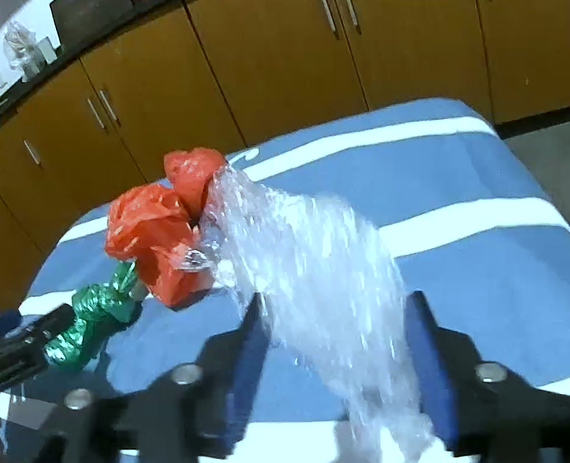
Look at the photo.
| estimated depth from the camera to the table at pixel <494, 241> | 19 cm |
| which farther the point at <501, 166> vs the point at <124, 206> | the point at <124, 206> |
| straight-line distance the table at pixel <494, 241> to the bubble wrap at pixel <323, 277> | 13 cm |
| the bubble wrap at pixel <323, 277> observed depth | 12 cm |
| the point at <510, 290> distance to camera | 17 cm |
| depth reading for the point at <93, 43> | 90 cm |
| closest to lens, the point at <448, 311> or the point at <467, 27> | the point at <448, 311> |
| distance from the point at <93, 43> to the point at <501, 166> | 111 cm |
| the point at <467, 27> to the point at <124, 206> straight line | 97 cm |
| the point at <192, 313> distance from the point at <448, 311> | 17 cm |
